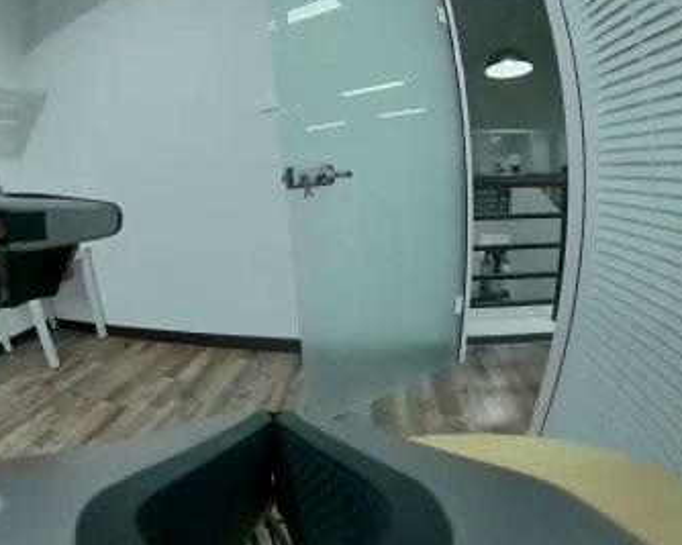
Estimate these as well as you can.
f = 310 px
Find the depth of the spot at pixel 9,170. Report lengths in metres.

Roughly 1.62 m

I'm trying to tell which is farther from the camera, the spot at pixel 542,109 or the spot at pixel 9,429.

The spot at pixel 542,109

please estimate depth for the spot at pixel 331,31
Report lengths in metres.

Roughly 0.96 m

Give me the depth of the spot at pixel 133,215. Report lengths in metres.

Roughly 1.75 m

